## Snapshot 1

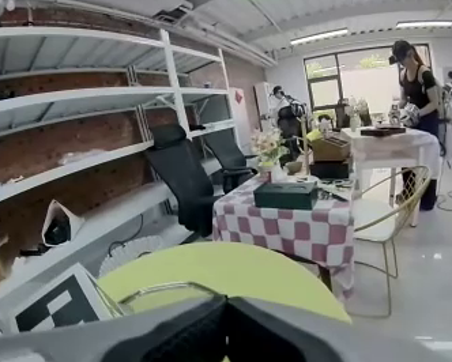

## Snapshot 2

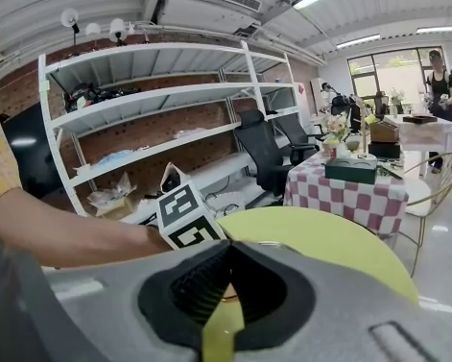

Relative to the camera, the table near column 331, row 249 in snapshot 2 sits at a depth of 0.28 meters.
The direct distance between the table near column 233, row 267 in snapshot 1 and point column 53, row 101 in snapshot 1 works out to 1.29 meters.
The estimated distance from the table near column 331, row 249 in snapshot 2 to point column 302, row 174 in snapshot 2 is 0.61 meters.
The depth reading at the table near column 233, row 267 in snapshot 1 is 0.45 meters.
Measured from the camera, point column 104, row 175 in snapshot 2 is 1.33 meters away.
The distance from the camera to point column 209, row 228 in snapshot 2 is 0.19 meters.
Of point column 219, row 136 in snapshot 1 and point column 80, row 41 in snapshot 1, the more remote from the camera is point column 219, row 136 in snapshot 1.
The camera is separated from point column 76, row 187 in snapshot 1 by 1.60 meters.
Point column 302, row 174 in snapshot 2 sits 0.81 meters from the camera.
